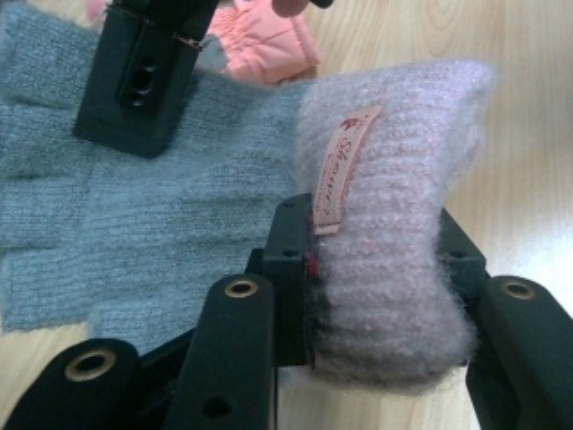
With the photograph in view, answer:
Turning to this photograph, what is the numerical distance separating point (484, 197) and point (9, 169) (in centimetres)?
22.5

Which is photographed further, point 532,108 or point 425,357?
point 532,108

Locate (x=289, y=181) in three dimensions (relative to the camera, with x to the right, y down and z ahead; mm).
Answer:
(1, -11, 129)

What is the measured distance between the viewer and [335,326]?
0.082m

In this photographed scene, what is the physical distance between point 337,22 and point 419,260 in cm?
30.6

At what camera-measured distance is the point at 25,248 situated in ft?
0.444

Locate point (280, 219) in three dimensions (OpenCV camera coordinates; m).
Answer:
(-0.001, 0.001, 0.093)

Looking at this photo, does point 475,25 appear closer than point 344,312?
No

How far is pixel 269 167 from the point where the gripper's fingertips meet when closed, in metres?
0.038

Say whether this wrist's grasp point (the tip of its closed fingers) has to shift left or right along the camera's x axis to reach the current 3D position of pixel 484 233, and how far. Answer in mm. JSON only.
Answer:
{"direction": "right", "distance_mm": 92}

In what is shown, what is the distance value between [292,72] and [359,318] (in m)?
0.247

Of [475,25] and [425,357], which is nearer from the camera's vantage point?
[425,357]

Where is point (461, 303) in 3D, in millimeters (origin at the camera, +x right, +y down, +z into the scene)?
(34, 17, 74)

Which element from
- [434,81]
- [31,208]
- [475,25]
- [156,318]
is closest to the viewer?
[434,81]

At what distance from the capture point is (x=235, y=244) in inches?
4.98

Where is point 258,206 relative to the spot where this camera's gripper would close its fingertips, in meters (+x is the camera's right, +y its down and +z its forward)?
(-0.028, -0.010, 0.015)

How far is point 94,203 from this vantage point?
132mm

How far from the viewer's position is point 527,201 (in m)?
0.212

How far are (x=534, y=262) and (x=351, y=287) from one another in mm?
166

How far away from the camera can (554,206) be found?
0.207 m

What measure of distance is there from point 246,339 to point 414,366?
35mm

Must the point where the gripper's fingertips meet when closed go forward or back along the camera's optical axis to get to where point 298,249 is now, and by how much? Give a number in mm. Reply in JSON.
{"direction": "back", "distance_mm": 34}

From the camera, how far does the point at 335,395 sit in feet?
0.632

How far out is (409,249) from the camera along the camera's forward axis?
0.248 ft

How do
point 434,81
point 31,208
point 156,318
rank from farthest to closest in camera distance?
point 31,208 → point 156,318 → point 434,81

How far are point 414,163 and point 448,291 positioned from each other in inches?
1.08

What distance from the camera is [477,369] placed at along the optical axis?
7.0 centimetres
